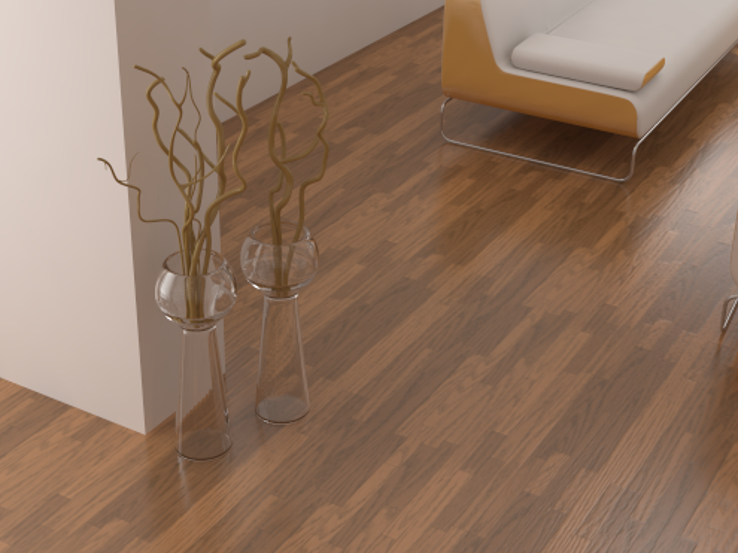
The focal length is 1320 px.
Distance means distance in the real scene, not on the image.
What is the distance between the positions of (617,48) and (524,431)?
2.03 metres

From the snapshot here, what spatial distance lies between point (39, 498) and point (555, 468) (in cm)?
129

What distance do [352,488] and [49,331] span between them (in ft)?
3.02

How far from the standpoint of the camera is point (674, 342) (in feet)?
13.0

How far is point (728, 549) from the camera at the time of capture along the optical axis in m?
3.16

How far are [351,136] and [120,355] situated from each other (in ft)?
6.84

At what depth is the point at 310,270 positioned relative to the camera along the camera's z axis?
3.36 metres

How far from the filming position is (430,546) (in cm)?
316

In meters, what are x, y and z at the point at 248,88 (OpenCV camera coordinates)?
(-0.50, -0.79, 5.51)

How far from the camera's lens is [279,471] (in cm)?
340

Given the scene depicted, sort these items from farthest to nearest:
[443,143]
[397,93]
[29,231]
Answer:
[397,93] → [443,143] → [29,231]

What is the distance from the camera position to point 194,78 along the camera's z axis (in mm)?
3292

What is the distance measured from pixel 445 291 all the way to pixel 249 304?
24.4 inches

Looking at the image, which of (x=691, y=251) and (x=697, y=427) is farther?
(x=691, y=251)

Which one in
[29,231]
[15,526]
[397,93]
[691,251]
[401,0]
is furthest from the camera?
[401,0]

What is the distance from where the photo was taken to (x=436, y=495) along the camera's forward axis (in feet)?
10.9

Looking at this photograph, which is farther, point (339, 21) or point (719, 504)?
point (339, 21)

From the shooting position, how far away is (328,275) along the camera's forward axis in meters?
4.30

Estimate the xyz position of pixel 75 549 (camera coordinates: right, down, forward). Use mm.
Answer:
(-681, 632, 3140)

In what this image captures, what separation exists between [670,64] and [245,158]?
1.70 meters

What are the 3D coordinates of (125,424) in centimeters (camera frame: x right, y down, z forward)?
(-64, 39, 356)

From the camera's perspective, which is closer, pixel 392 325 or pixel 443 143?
pixel 392 325

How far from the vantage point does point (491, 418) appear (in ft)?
11.9
